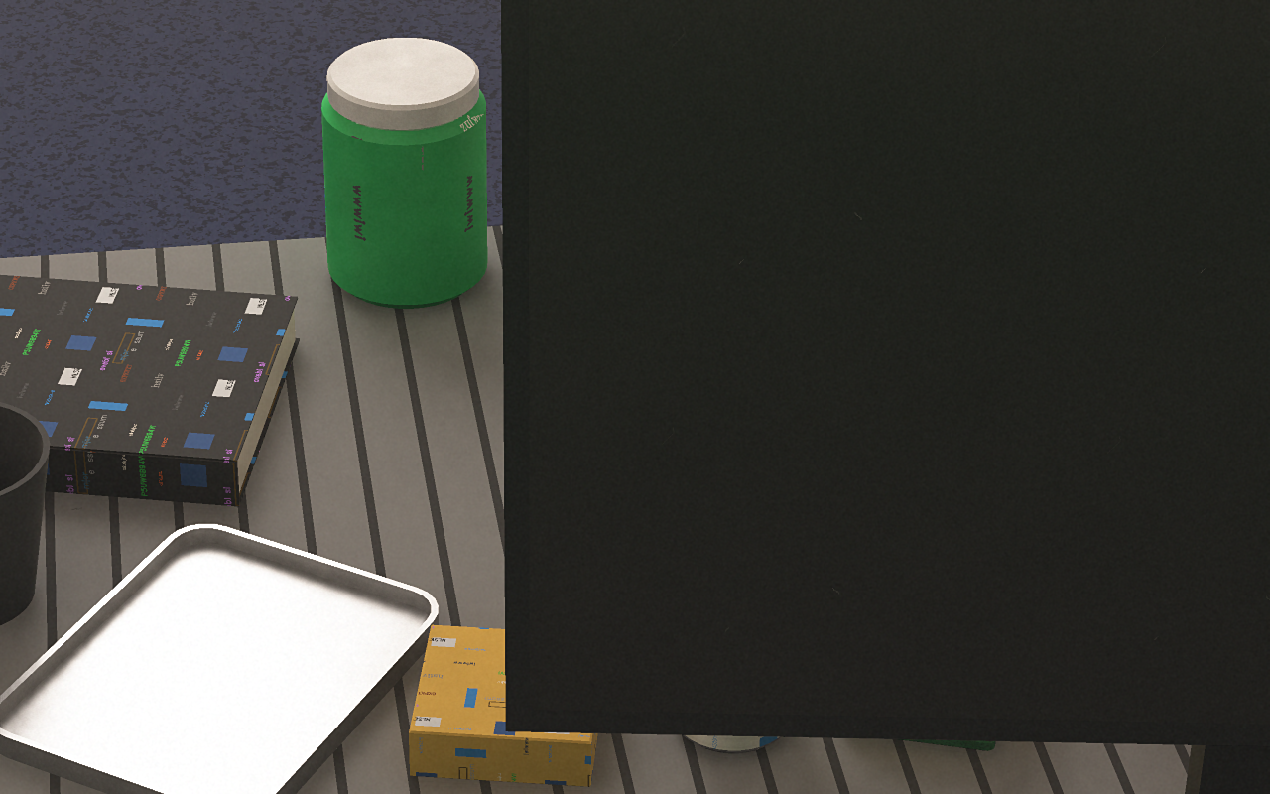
What is the distance between the camera and the point at (x=581, y=644)?
1.25 m.
I want to know how far the jar near (x=405, y=173) is from the camera.
1.74 m.
Is the point at (x=477, y=578) more in the foreground than the point at (x=665, y=458)? Yes or no?
No.
Less than 2 m between the lens and the point at (x=317, y=570)? Yes or no?
Yes.
